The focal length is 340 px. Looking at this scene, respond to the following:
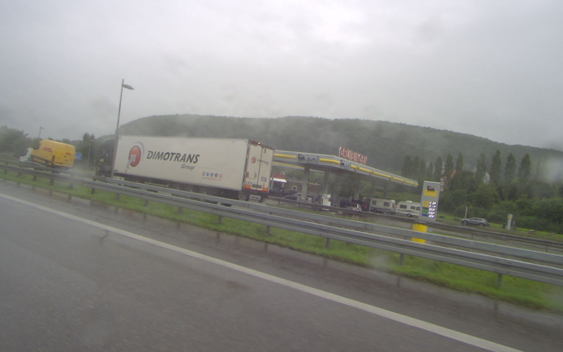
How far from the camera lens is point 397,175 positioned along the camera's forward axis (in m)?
52.7

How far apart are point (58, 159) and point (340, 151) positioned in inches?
1113

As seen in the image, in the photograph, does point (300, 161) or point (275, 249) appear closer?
point (275, 249)

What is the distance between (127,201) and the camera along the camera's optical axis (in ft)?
46.1

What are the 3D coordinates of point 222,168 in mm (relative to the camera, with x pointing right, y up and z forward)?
(-3544, 447, 20604)

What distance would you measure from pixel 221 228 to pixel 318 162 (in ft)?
83.4

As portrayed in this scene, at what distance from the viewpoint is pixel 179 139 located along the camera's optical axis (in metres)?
23.1

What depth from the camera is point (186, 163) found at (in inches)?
883

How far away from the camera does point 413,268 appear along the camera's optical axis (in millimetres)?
7491

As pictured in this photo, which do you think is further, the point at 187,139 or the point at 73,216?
the point at 187,139

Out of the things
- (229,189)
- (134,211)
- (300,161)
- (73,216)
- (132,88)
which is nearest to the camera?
(73,216)

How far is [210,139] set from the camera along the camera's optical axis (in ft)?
70.4

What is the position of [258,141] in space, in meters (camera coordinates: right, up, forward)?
(-1.33, 1.94, 20.11)

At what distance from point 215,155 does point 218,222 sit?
10.5 m

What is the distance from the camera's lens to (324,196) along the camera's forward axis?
124ft

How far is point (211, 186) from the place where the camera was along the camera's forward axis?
2091cm

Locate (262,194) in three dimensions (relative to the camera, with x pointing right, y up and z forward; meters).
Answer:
(-1.14, -1.14, 20.94)

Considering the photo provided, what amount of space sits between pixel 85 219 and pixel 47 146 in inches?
1230

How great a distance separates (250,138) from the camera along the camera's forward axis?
19.8 meters

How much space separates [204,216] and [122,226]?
5167 millimetres

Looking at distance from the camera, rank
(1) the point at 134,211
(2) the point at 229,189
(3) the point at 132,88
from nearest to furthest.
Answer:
(1) the point at 134,211
(2) the point at 229,189
(3) the point at 132,88

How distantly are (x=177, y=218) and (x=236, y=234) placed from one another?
2.59 metres
